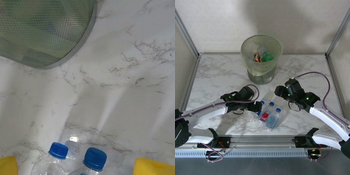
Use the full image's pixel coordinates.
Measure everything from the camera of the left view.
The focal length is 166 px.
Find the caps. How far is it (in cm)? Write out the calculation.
Location: (95, 157)
Opposite edges: (84, 154), (105, 163)
Size in the image = √((105 − 84)² + (163 − 154)²) = 23 px
True size ≈ 3.1 cm
Distance from the camera = focal length × true size / size in the image = 166 × 3.1 / 23 = 22.4 cm
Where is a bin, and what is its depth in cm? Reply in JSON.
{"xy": [41, 34], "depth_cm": 23.7}
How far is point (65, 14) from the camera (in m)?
0.239
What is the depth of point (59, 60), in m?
0.315
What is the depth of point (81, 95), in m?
0.298
